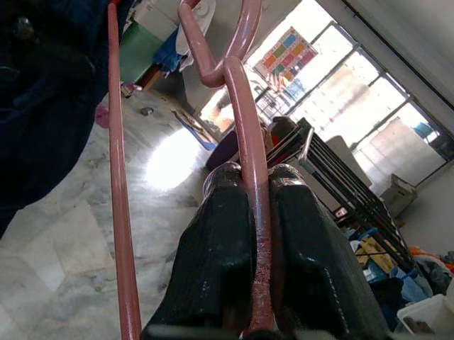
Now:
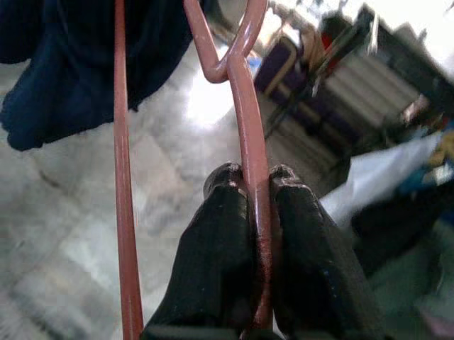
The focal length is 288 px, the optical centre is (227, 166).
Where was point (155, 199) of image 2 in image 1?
[75, 276]
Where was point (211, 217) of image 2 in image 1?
on the gripper
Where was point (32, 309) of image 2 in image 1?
out of view
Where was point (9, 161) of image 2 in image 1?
out of view
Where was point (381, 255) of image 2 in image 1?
out of view
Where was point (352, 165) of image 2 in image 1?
hidden
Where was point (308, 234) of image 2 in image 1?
on the gripper
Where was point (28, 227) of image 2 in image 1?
out of view
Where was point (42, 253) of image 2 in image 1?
out of view
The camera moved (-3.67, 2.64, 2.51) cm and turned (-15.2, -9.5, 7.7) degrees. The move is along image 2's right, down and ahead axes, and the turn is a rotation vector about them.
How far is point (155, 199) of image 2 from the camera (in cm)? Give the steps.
Same point in image 1: (75, 276)
Lens distortion: small
Without the rotation = (75, 276) rotated by (15.2, 9.5, -7.7) degrees = (148, 204)
Parallax in x = 148 − 155 = -7 px, too small to triangulate
Depth by eye ≈ 110.4 cm
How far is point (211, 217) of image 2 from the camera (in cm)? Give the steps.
Same point in image 1: it moves with the camera, so can't triangulate
Depth by eye ≈ 6.5 cm
